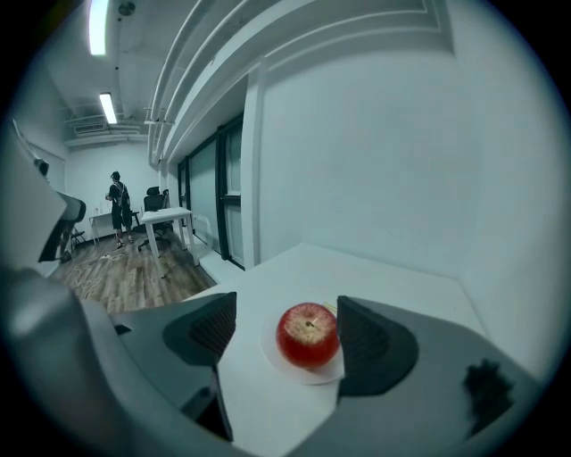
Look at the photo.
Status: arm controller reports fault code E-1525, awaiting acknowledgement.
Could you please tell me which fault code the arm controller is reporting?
E-1525

Determine whether the surface at (x=401, y=271) or the desk seen at (x=165, y=217) is closer to the camera.
the surface at (x=401, y=271)

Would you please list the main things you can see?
An apple, a plate, white tables, a person, an office chair, windows, ceiling lights and pipes.

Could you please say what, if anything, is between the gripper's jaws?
A red apple.

The surface at (x=401, y=161) is how far from the camera in cm? Say it as you would aloud.
thirty-one centimetres

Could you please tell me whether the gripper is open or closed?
It is open.

Report the depth value at the apple seen at (x=308, y=335). (Unit: cm) Say it as you would aloud.
eleven centimetres

Give me the direct distance from the surface at (x=189, y=159) to the desk seen at (x=165, y=217). (Unit: cm) Say it as you would aloud.
one hundred ninety-four centimetres

